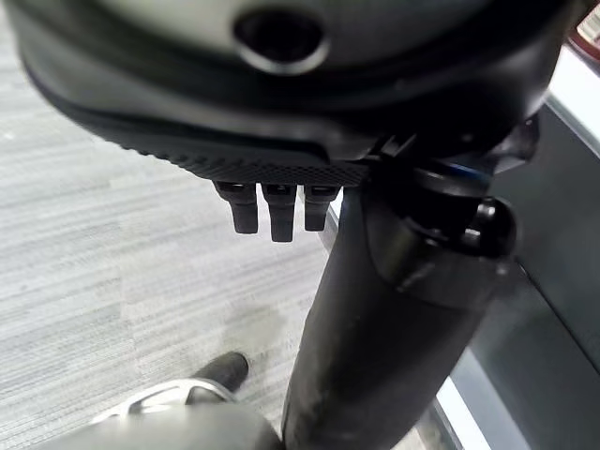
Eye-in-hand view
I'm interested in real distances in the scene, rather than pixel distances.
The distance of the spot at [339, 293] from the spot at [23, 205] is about 838 millimetres.
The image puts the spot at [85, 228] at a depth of 616 millimetres.
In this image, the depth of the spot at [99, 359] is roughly 518 millimetres.
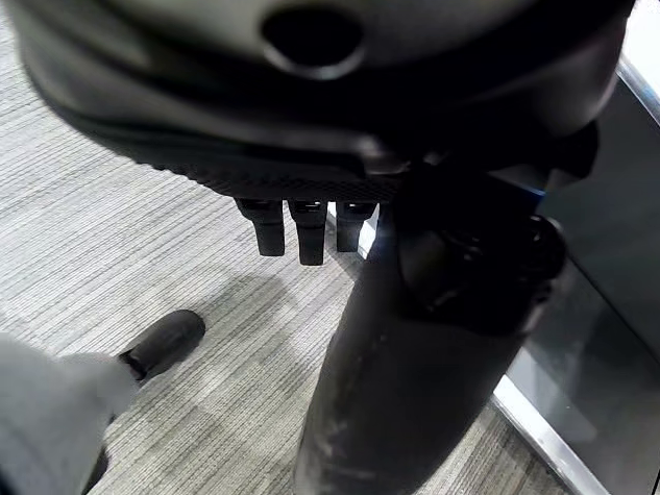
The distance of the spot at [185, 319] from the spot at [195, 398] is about 127 millimetres.
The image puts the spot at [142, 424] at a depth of 490 millimetres.
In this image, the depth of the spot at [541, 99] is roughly 48 millimetres.
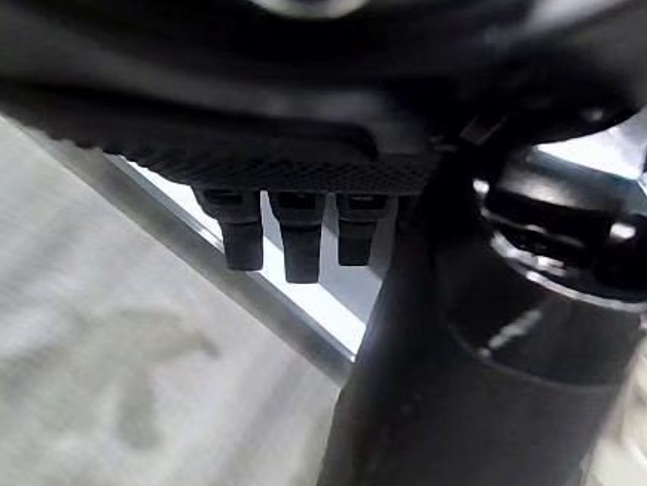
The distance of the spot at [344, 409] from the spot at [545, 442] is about 32 millimetres.
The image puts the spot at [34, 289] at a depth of 560 millimetres.
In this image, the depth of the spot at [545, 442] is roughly 59 millimetres.
